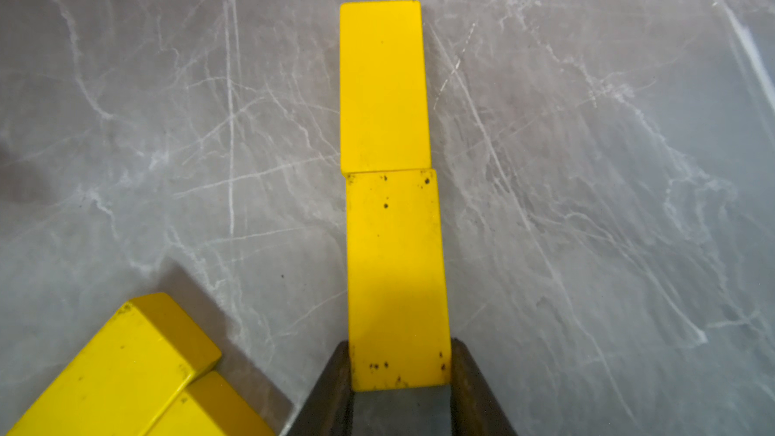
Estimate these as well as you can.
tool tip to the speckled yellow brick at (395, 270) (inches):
1.1
